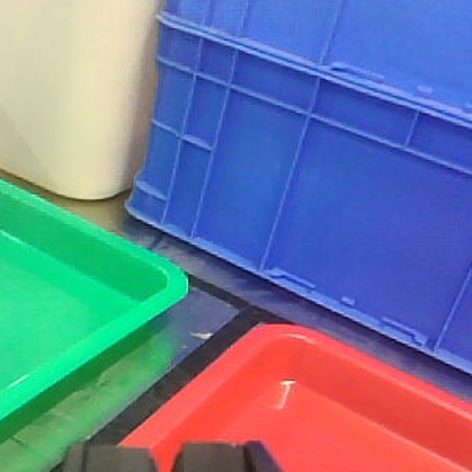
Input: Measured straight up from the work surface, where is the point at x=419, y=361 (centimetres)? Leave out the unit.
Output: 0.0
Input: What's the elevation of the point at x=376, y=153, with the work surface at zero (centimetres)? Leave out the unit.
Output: 12.5
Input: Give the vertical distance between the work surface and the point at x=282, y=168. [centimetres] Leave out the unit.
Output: 9.1
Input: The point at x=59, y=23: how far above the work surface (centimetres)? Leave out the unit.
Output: 14.6
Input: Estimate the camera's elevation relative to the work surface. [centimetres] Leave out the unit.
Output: 27.9
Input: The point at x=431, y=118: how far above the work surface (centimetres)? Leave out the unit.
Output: 15.8
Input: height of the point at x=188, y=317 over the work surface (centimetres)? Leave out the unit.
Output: 0.0
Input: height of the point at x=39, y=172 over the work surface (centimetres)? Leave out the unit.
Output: 1.9
